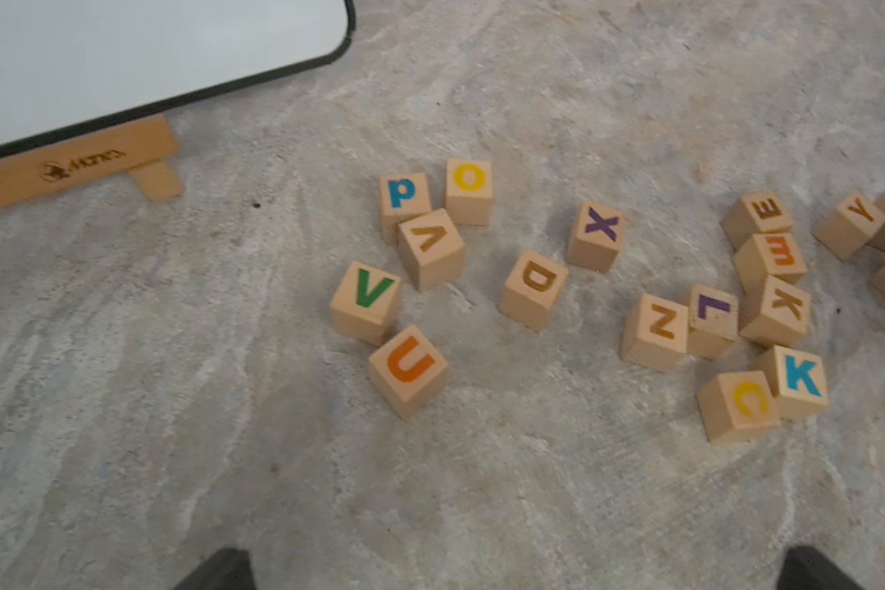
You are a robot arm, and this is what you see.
> Cutting the print down the middle and keeping only the left piece, would you still have most of the light-wood letter block near (654,343)?
Options: yes | no
no
> Facing the same way as the lens, would the light-wood letter block near (654,343) be off to your right or left?
Options: right | left
right
